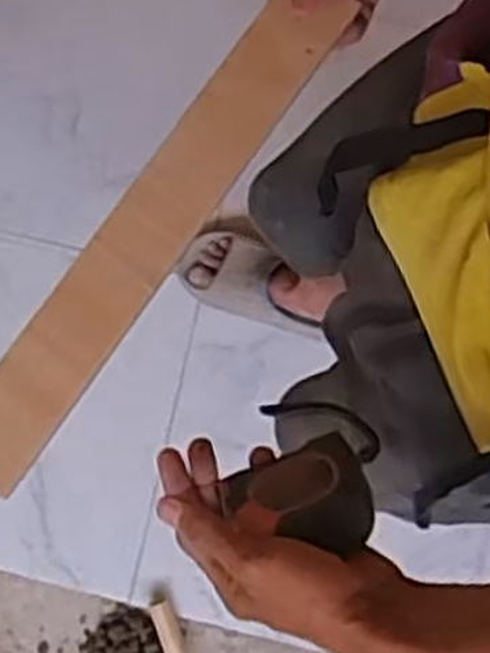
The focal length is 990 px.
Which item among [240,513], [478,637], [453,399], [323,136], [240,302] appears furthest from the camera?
[240,302]

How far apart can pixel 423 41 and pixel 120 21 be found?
0.977m

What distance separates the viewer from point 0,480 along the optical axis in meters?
0.649

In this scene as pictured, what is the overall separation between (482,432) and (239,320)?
983 mm

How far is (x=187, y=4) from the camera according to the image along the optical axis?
164.6 centimetres

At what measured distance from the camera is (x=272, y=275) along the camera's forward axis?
149.2 cm

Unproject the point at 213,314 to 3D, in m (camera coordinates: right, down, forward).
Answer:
(-0.052, -0.020, 1.606)

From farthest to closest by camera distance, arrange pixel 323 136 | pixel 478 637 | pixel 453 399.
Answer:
1. pixel 323 136
2. pixel 453 399
3. pixel 478 637

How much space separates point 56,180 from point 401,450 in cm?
99.3

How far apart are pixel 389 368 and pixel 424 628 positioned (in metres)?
0.251

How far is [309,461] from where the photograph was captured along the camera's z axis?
629 mm

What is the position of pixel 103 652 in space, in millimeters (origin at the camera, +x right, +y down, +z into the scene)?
(-215, 486, 1539)

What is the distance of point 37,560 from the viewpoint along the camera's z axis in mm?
1547

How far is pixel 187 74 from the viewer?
1639mm

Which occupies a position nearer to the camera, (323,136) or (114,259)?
(114,259)

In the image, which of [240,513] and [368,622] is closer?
[368,622]

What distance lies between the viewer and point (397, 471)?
79.6 centimetres

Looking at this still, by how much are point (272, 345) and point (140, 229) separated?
3.261ft

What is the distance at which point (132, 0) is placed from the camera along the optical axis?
64.72 inches

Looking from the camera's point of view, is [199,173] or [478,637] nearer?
[478,637]

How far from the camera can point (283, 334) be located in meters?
1.621

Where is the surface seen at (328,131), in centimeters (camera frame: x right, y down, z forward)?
(7.6, -17.6, 88.2)

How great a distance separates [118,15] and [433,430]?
116.0 centimetres
